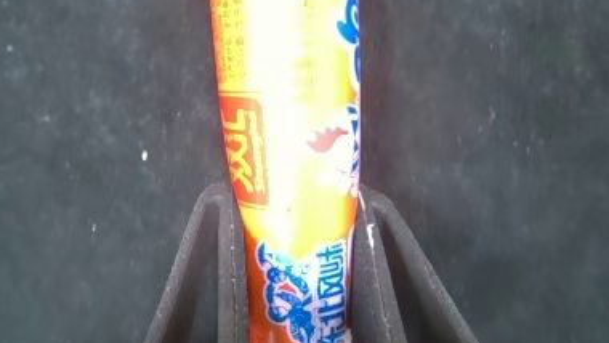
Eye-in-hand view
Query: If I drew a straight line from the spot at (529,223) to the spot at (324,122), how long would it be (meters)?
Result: ~0.062 m.
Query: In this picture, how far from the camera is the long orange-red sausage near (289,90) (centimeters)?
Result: ~9.4 cm.
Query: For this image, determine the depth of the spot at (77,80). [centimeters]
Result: ~10.7 cm.
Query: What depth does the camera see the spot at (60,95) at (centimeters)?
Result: ~10.7 cm.
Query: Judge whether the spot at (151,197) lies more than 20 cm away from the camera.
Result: No.
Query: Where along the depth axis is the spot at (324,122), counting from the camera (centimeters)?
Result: ~9.6 cm.
